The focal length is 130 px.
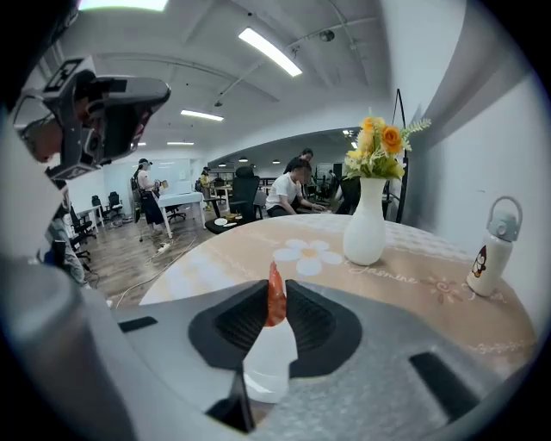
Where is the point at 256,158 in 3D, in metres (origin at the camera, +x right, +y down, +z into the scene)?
(-0.938, -2.737, 5.816)

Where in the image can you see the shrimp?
[274,296]

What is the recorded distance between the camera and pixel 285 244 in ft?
1.309

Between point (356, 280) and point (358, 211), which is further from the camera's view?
point (358, 211)

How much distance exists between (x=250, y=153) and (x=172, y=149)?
12.803 feet

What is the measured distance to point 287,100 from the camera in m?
2.944

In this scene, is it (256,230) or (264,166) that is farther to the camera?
(264,166)

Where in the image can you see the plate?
(270, 363)

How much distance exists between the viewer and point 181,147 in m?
5.070

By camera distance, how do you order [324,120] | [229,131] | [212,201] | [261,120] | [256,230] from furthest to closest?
[229,131], [261,120], [324,120], [212,201], [256,230]

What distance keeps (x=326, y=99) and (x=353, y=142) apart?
3008mm

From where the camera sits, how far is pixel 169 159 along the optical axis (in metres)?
4.880

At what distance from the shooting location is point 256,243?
40.6cm

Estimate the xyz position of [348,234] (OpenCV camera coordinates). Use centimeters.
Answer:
(17.2, 4.3, 28.4)

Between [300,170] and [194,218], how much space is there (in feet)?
10.704

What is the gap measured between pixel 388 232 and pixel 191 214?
452.6 cm

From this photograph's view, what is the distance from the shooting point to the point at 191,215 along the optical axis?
3.584m

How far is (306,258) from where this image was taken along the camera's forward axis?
1.038 ft

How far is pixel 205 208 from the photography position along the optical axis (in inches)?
171.80
